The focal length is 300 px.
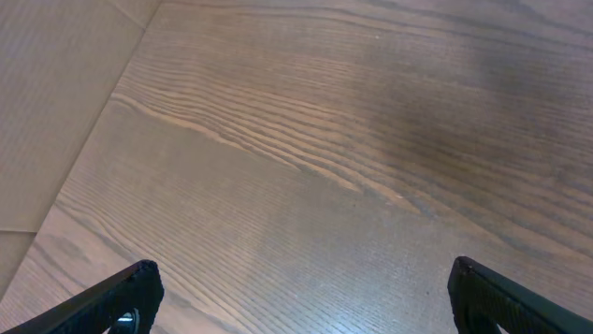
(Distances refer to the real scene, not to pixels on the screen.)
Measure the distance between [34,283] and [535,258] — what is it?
0.633m

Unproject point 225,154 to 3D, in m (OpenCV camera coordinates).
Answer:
(-0.090, -0.015, 0.389)

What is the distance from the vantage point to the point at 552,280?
240 millimetres

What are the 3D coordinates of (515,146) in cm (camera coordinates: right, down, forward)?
(20.1, -1.9, 27.5)

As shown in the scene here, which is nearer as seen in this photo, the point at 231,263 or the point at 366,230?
the point at 366,230

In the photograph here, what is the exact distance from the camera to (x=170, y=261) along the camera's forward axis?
37.5cm

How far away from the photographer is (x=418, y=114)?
31.5cm

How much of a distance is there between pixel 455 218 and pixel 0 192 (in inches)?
23.21

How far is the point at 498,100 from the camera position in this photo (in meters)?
0.290

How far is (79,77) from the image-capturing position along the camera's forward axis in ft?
1.520

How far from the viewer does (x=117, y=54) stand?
49.8cm

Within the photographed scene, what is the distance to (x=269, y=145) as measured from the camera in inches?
14.51

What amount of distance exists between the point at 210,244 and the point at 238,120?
0.159 m

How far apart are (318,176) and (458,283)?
24.9 centimetres

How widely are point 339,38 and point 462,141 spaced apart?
191mm

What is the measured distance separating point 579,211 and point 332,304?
0.739 feet

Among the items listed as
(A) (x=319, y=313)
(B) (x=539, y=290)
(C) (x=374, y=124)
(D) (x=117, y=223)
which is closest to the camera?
(B) (x=539, y=290)

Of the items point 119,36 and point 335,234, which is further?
point 119,36

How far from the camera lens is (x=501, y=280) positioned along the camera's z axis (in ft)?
0.246

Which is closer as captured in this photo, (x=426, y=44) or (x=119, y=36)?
(x=426, y=44)

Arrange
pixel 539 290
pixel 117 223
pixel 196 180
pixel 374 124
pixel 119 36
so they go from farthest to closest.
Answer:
1. pixel 119 36
2. pixel 117 223
3. pixel 196 180
4. pixel 374 124
5. pixel 539 290

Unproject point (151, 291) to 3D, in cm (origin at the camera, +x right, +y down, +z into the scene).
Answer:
(-4.4, 3.8, 9.2)

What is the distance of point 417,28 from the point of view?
1.118 ft
